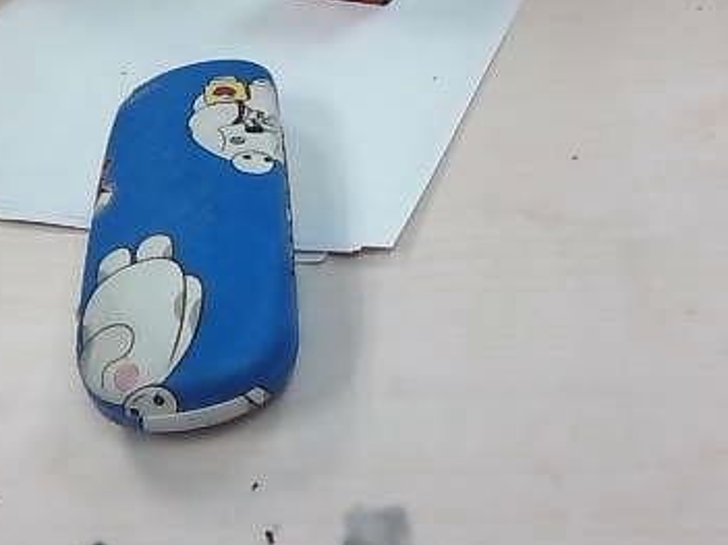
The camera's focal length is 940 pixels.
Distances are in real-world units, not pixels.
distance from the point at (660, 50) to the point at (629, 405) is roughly 0.17 meters
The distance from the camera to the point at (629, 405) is 0.24 meters.
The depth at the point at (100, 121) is 0.39 meters.
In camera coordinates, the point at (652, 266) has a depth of 0.28 meters.
